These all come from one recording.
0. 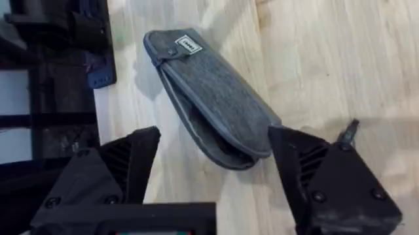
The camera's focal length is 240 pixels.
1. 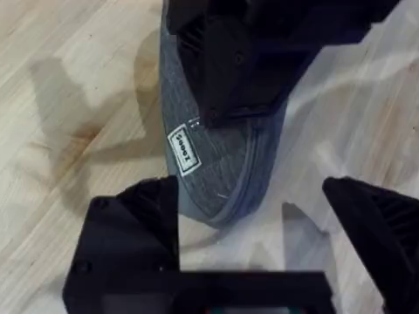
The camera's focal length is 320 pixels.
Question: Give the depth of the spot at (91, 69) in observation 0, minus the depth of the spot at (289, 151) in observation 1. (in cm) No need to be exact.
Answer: 17 cm

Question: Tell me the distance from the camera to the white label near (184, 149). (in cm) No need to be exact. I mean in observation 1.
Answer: approximately 24 cm

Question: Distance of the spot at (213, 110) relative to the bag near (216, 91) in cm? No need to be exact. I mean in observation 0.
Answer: approximately 3 cm

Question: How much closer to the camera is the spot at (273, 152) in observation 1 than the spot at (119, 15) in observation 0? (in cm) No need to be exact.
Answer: 22 cm

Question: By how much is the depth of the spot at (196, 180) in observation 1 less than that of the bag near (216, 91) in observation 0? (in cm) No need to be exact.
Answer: 4 cm

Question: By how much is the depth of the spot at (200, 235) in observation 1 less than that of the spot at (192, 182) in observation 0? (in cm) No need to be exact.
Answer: 13 cm

